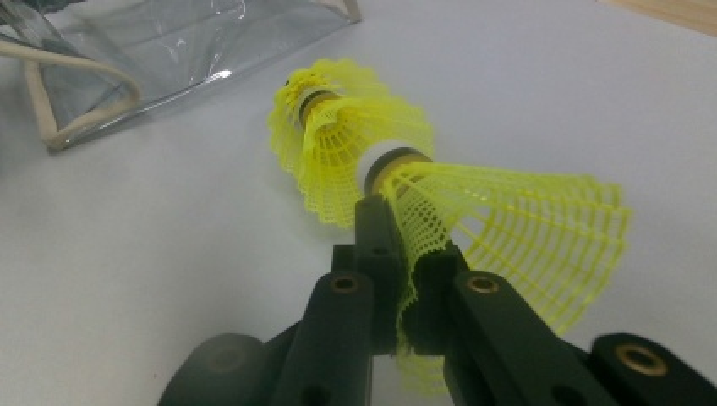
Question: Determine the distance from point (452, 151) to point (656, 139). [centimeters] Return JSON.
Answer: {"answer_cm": 10.5}

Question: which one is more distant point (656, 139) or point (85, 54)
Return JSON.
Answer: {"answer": "point (85, 54)"}

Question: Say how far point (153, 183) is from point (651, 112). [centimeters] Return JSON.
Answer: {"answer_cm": 28.7}

